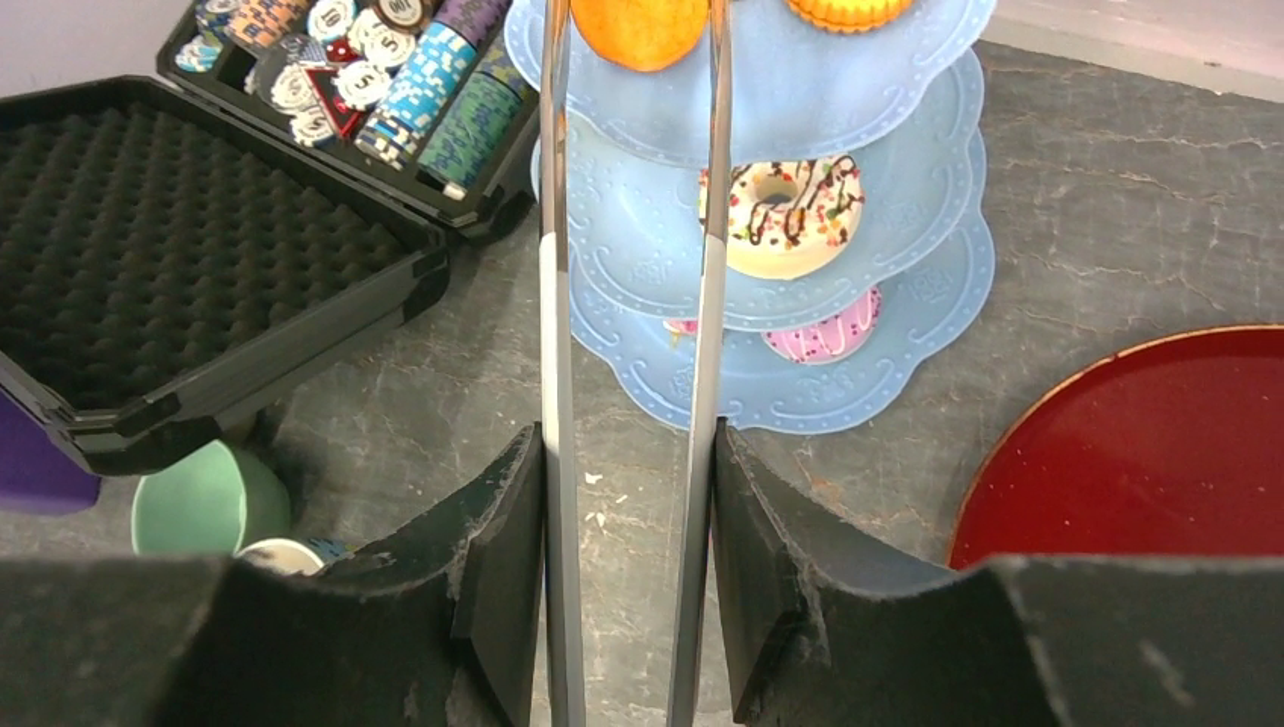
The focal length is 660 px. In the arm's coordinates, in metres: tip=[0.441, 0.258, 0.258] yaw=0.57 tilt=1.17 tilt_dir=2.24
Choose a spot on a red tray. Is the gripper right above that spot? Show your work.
Red tray: pixel (1134, 470)
Going straight down, the gripper lands at: (730, 506)
Gap right in the image ≈ 0.205 m
Gap up in the image ≈ 0.015 m
Image right, in the arm's axes = (cos(yaw), sin(yaw)) = (cos(0.57), sin(0.57)) = (0.842, 0.540)
Image up, in the arm's axes = (-sin(yaw), cos(yaw)) = (-0.540, 0.842)
Move = gap right * image right + gap up * image up = 0.205 * (0.842, 0.540) + 0.015 * (-0.540, 0.842) = (0.165, 0.123) m
Goal = tip + move = (0.441, 0.258) + (0.165, 0.123) = (0.606, 0.381) m
Distance to move = sqrt(0.165^2 + 0.123^2) = 0.206 m
Lined up (within 0.02 m)? 0.206 >= 0.02, so no
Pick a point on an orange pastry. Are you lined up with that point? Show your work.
Orange pastry: pixel (644, 34)
Going straight down, the gripper lands at: (730, 506)
Gap right in the image ≈ 0.006 m, ignoring height (the point only appears left of the landing spot because of the viewpoint)
Gap up in the image ≈ 0.095 m
Image right, in the arm's axes = (cos(yaw), sin(yaw)) = (cos(0.57), sin(0.57)) = (0.842, 0.540)
Image up, in the arm's axes = (-sin(yaw), cos(yaw)) = (-0.540, 0.842)
Move = gap right * image right + gap up * image up = 0.006 * (0.842, 0.540) + 0.095 * (-0.540, 0.842) = (-0.046, 0.083) m
Goal = tip + move = (0.441, 0.258) + (-0.046, 0.083) = (0.395, 0.341) m
Distance to move = sqrt((-0.046)^2 + 0.083^2) = 0.095 m
Lined up (within 0.02 m)? 0.095 >= 0.02, so no
